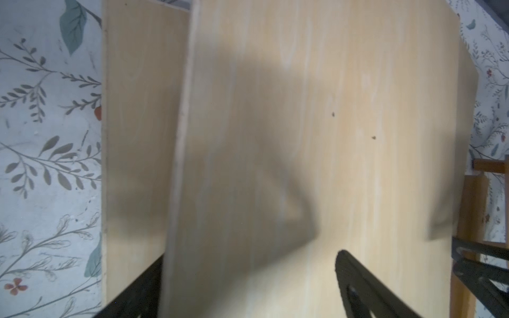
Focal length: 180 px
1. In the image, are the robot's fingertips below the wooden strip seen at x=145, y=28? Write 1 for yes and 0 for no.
1
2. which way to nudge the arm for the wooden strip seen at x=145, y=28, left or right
left
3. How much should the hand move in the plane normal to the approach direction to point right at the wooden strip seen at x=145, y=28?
7.5 centimeters to the left / 10.8 centimeters up
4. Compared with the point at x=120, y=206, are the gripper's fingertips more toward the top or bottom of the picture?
bottom
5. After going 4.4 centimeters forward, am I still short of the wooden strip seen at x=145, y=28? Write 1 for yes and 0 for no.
1
